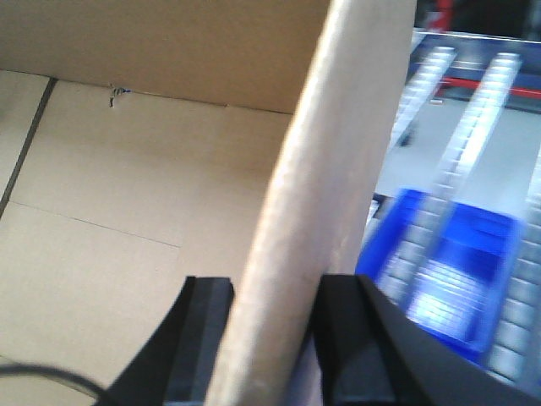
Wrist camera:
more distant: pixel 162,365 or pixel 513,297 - Pixel 513,297
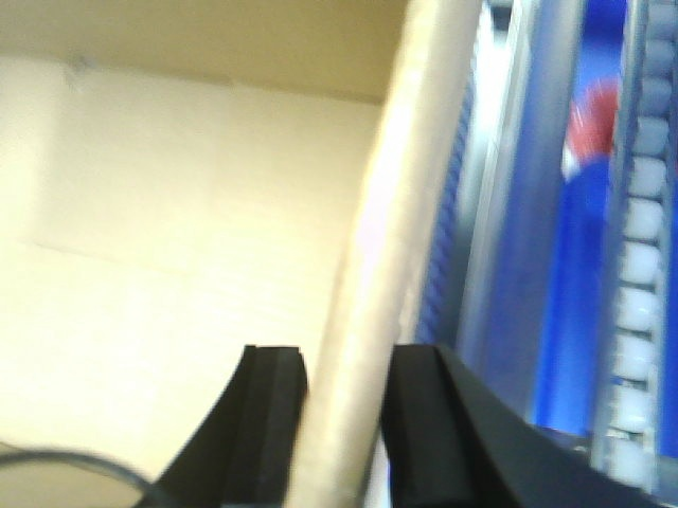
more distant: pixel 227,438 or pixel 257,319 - Pixel 257,319
